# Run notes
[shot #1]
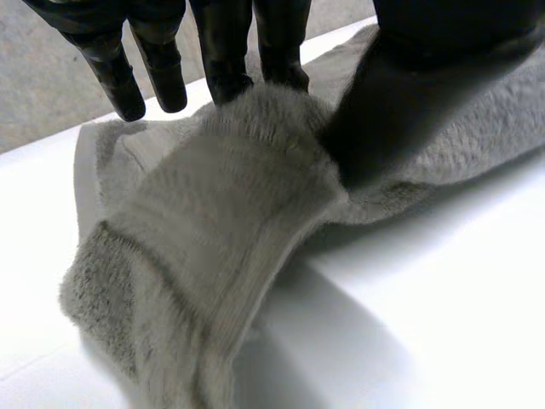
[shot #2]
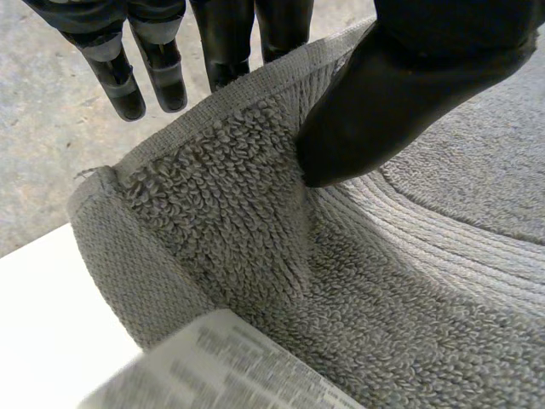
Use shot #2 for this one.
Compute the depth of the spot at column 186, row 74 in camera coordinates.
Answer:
Around 559 mm.
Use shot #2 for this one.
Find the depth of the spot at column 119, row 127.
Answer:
Around 516 mm.
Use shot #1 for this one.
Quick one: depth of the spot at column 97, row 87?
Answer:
Around 592 mm.
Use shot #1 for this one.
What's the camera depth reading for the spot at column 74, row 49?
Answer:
Around 556 mm.
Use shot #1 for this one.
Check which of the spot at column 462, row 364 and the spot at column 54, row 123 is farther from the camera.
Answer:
The spot at column 54, row 123.
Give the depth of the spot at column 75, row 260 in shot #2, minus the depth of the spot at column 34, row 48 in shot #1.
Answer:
-149 mm.
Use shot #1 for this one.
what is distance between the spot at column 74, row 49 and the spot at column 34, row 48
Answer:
Around 56 mm.
